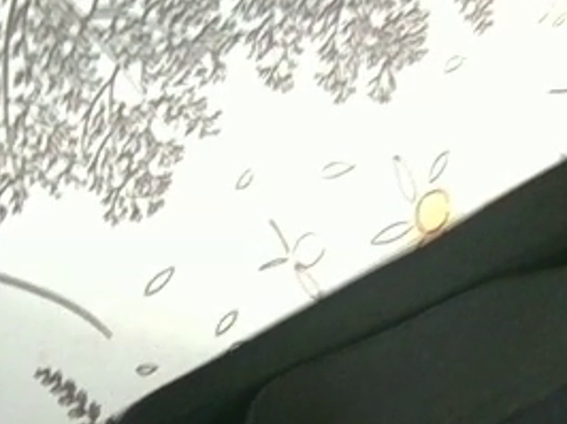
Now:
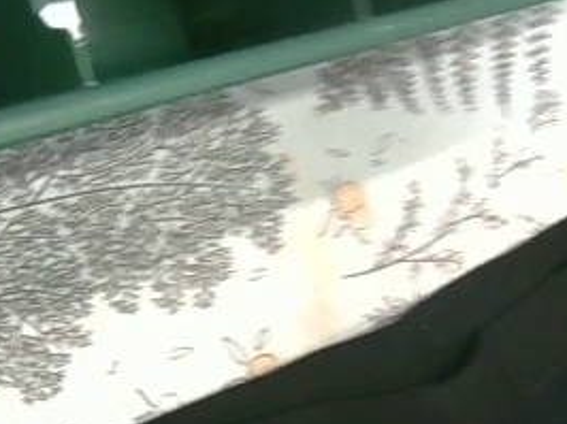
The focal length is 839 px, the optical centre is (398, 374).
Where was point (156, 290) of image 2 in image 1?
[323, 60]
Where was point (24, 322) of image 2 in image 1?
[121, 77]
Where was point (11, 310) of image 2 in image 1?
[103, 48]
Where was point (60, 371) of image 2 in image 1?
[166, 174]
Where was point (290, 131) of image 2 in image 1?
out of view
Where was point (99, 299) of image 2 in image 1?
[240, 57]
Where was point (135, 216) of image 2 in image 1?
out of view
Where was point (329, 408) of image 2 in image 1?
[497, 279]
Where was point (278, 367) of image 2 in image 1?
[449, 212]
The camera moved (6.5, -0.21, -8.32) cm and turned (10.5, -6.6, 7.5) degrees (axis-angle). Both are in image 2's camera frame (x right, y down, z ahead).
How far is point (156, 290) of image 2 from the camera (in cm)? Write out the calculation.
Same point in image 1: (323, 60)
Lens distortion: small
With the camera's turn undone = (323, 60) rotated by (-10.5, 6.6, -7.5) degrees = (393, 232)
Shift in x = 393 - 156 = 237 px
Pixels from centre = 393 - 398 = -5 px
Depth = (focal length × move right - pixels from centre × move ahead) / shift = (839 × 6.5 - (-5) × (-8.32)) / 237 = (5453.5 - 41.6) / 237 = 5411.9 / 237 = 22.8 cm
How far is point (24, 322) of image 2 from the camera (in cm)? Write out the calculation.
Same point in image 1: (121, 77)
Lens distortion: small
With the camera's turn undone = (121, 77) rotated by (-10.5, 6.6, -7.5) degrees = (210, 277)
Shift in x = 210 - 24 = 186 px
Pixels from centre = 210 - 398 = -188 px
Depth = (focal length × move right - pixels from centre × move ahead) / shift = (839 × 6.5 - (-188) × (-8.32)) / 186 = (5453.5 - 1564.16) / 186 = 3889.34 / 186 = 20.9 cm
